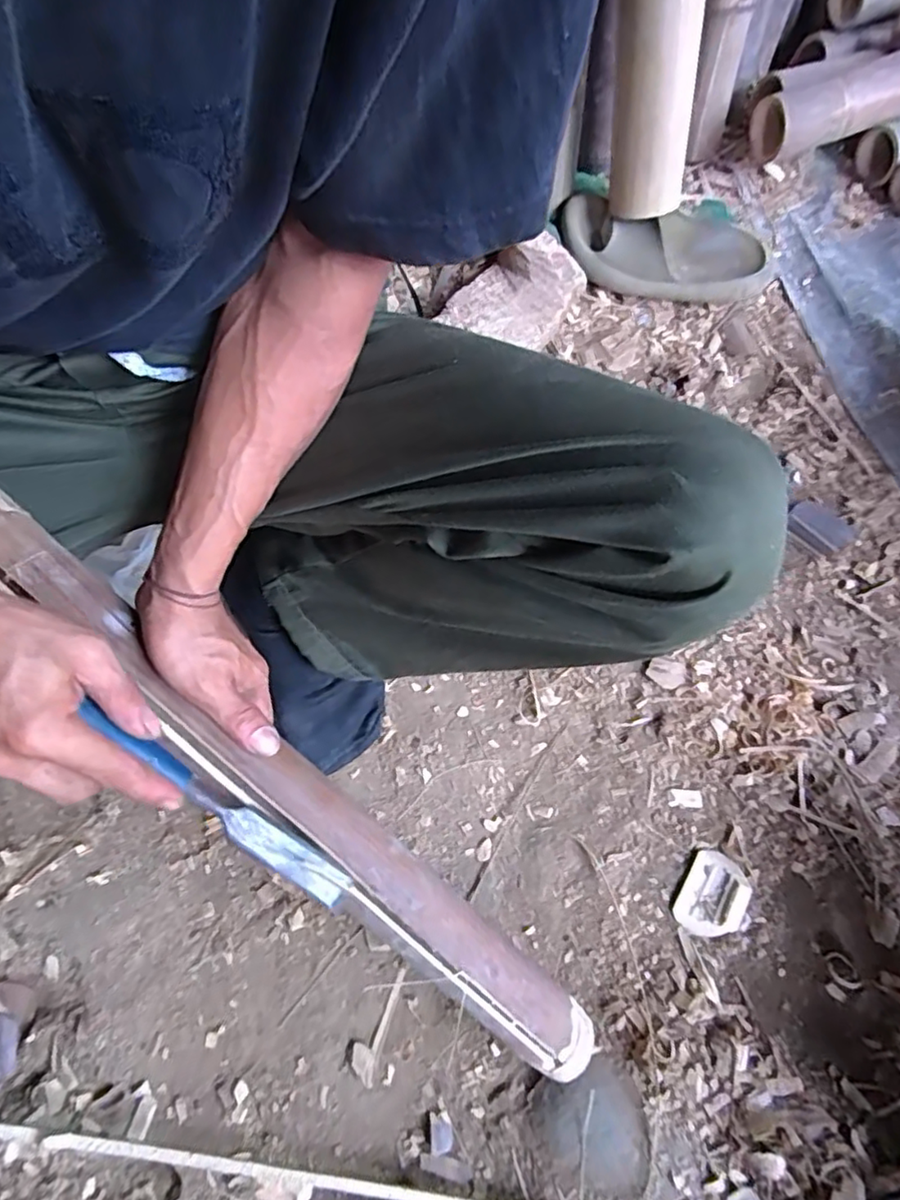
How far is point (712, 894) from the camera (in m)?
0.495
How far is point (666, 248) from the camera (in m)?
0.681
